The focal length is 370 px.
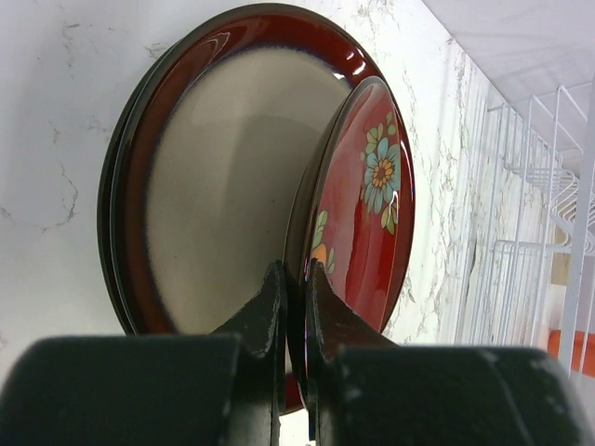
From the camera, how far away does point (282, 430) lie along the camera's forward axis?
260mm

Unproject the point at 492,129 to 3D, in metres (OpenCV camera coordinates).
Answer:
(0.238, -0.119, 0.454)

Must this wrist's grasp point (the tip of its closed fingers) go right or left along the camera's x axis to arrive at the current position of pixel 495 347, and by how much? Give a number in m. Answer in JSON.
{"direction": "right", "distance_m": 0.020}

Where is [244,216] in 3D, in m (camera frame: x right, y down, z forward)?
(-0.032, -0.004, 0.201)

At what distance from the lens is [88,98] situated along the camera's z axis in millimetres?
164

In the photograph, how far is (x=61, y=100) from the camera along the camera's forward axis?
15.7 cm

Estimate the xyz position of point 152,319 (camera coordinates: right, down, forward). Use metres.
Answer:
(-0.064, 0.040, 0.154)

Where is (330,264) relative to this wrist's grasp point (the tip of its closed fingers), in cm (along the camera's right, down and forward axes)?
(1.6, 0.2, 4.1)

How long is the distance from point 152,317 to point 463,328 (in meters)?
0.405

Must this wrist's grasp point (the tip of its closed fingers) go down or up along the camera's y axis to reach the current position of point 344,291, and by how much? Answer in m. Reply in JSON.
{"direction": "down", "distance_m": 0.019}

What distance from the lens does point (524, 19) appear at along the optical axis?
0.332 meters

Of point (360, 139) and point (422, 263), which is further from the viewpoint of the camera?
point (422, 263)

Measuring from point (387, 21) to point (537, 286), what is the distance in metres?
0.523

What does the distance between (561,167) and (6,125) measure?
791 mm

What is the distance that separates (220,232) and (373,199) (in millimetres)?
90

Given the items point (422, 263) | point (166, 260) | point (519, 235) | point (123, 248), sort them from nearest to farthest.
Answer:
1. point (123, 248)
2. point (166, 260)
3. point (422, 263)
4. point (519, 235)

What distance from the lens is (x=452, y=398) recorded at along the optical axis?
3.1 cm

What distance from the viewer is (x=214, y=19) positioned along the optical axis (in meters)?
0.145

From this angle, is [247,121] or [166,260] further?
[247,121]

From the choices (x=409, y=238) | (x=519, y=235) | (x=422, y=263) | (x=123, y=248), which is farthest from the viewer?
(x=519, y=235)

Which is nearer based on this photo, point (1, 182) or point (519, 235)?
point (1, 182)

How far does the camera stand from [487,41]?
37.1 cm

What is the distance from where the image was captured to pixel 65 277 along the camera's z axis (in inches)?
6.42

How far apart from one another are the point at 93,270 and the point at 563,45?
0.448 meters

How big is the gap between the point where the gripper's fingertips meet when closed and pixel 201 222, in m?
0.061

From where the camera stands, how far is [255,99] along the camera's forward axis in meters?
0.193

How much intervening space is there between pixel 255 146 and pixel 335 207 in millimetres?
57
